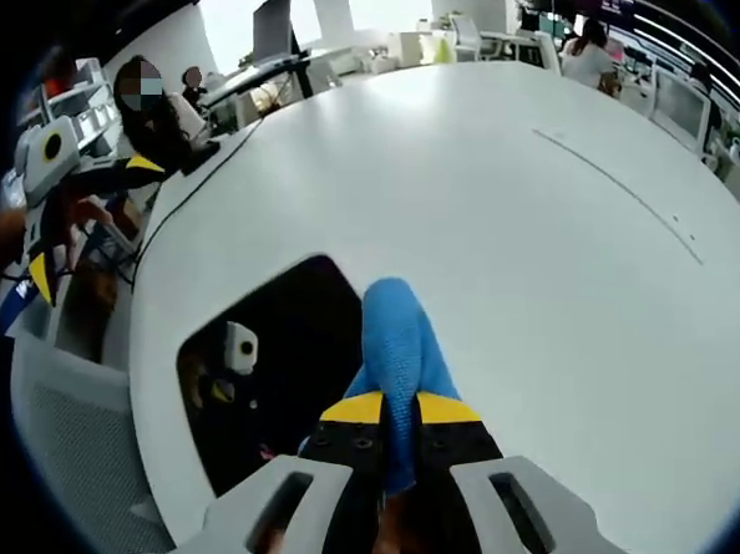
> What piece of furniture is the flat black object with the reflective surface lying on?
the white table
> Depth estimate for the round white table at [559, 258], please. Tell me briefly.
That's 15.9 centimeters.
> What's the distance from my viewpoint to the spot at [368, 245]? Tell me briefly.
19.8 centimeters.
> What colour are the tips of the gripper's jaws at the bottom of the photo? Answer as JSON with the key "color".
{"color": "yellow"}
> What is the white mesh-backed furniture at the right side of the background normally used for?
sitting on
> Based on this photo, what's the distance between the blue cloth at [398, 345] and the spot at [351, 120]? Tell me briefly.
About 36.7 centimeters, straight-line.
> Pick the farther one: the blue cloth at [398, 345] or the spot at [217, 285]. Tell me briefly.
It's the spot at [217, 285].
